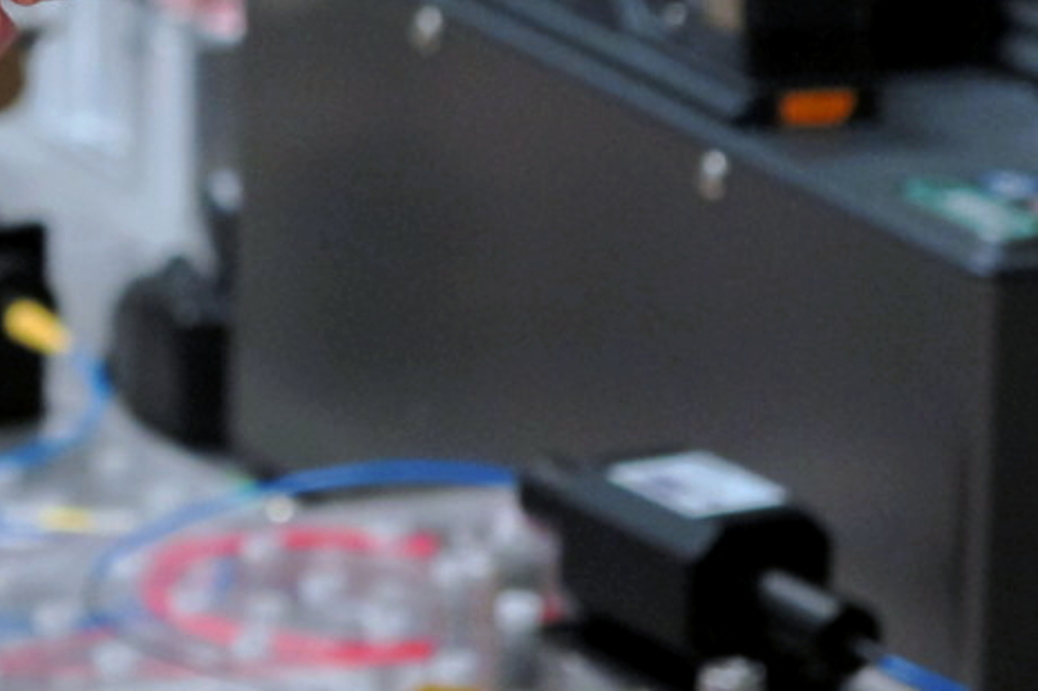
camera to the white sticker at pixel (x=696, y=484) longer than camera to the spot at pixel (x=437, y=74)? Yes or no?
No.

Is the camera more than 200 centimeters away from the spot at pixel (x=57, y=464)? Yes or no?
No.

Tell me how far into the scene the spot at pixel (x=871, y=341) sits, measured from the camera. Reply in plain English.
The spot at pixel (x=871, y=341) sits about 89.1 centimeters away.

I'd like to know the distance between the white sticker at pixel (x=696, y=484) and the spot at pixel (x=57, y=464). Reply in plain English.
I get 28.7 centimeters.

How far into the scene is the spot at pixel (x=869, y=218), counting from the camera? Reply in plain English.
Around 88.7 centimeters.

